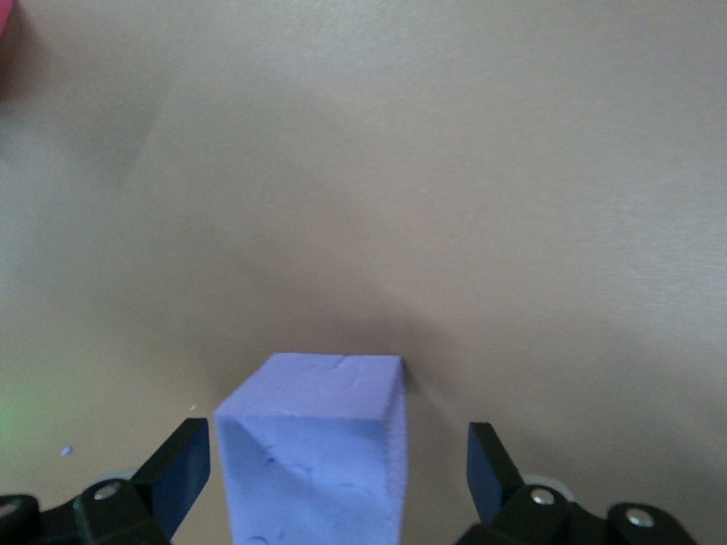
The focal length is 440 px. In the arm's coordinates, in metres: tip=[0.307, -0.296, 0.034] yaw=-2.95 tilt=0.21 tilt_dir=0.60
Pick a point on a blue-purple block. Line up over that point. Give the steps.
Blue-purple block: at (311, 432)
Going straight down, the gripper lands at: (339, 443)
Error right in the picture ≈ -0.004 m
Error up in the picture ≈ 0.015 m
Picture right, in the arm's axes = (cos(yaw), sin(yaw)) = (cos(-2.95), sin(-2.95)) = (-0.982, -0.190)
Picture up, in the arm's axes = (-sin(yaw), cos(yaw)) = (0.190, -0.982)
Move = error right * picture right + error up * picture up = -0.004 * (-0.982, -0.190) + 0.015 * (0.190, -0.982) = (0.007, -0.014) m
New position = tip + move = (0.307, -0.296) + (0.007, -0.014) = (0.314, -0.310) m
Length of the move = sqrt(0.007^2 + (-0.014)^2) = 0.016 m
Lined up before the move (within 0.02 m)? 0.016 < 0.02, so yes
